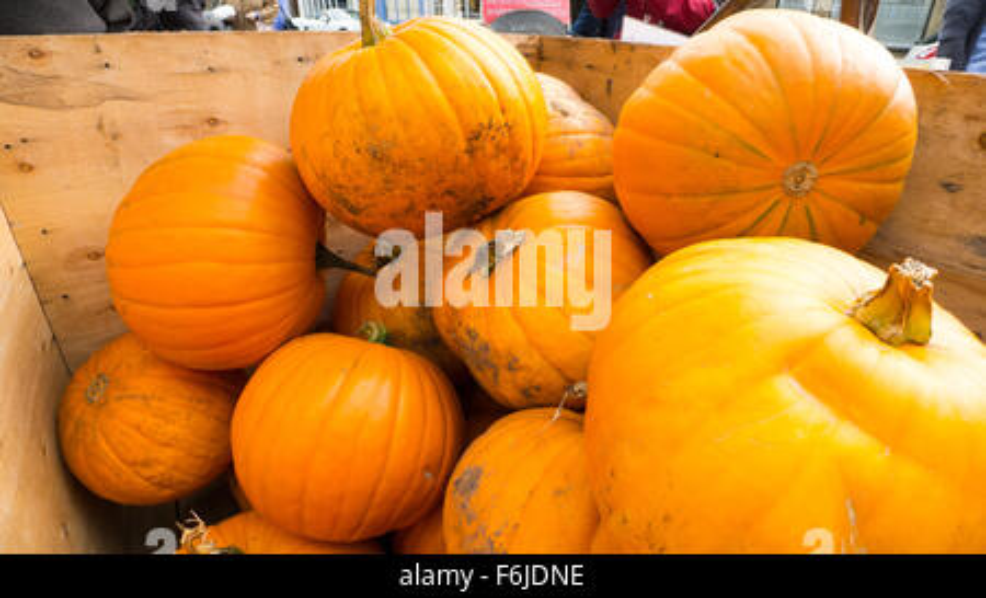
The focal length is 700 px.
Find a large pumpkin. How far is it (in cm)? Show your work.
Pixel: (767, 134)
Edge pixels: (614, 165), (914, 106)
Size in pixels = sqrt((914 - 614)**2 + (165 - 106)**2) = 306 px
Physical size ~ 35.2 cm
Distance from the camera = focal length * physical size / size in pixels = 700 * 35.2 / 306 = 80.5 cm
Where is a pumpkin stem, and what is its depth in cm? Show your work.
Pixel: (901, 305)
Edge pixels: (881, 338), (925, 266)
Size in pixels = sqrt((925 - 881)**2 + (338 - 266)**2) = 84 px
Physical size ~ 7.0 cm
Distance from the camera = focal length * physical size / size in pixels = 700 * 7.0 / 84 = 58.3 cm
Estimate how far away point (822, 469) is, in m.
0.536
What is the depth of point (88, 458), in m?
1.062
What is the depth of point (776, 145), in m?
0.787
